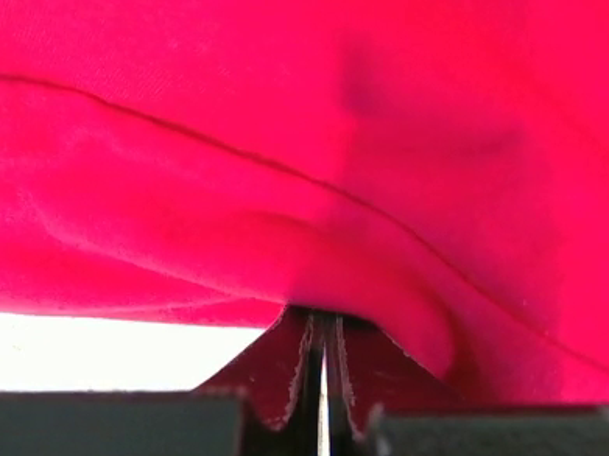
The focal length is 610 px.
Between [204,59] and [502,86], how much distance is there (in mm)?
59

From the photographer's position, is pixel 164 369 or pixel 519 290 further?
pixel 164 369

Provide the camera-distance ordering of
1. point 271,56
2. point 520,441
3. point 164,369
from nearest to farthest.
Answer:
point 520,441, point 271,56, point 164,369

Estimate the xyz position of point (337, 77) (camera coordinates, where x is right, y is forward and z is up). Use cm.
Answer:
(0.7, 12.0, 3.0)

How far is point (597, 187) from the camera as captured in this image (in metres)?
0.122

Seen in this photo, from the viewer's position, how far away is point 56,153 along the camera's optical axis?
0.139 metres

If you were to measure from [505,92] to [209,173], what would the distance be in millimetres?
64

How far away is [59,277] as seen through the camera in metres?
0.159

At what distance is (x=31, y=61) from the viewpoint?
13.1 cm

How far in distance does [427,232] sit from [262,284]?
3.9cm

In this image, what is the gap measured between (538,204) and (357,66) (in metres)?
0.048

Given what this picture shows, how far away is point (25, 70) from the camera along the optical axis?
0.132m

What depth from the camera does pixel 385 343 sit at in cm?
9.9

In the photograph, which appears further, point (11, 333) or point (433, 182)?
point (11, 333)

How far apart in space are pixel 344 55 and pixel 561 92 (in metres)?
0.043

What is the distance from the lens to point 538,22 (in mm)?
110

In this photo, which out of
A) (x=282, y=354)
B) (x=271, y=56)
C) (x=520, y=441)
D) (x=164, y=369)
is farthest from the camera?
(x=164, y=369)

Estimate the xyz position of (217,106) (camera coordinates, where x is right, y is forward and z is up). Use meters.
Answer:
(-0.018, 0.128, 0.026)

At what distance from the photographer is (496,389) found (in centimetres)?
14.2

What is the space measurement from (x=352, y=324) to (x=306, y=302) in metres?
0.016

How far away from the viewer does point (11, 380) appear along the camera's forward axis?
0.738ft

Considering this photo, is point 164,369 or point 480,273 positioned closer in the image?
point 480,273

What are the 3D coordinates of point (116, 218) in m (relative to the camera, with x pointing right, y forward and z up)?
(-0.043, 0.143, 0.002)
